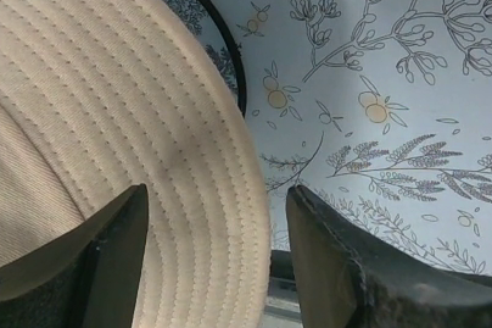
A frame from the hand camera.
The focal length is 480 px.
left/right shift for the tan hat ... Left: 6.5 centimeters
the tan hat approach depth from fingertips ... 2.7 centimeters
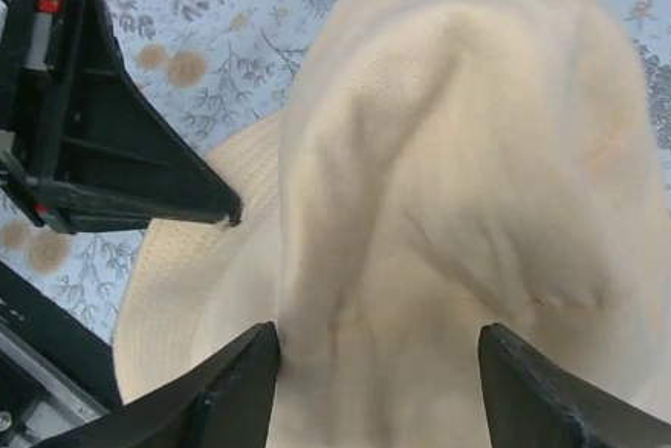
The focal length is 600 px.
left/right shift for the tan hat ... Right: 1.9 centimeters
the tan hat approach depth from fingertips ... 3.3 centimeters
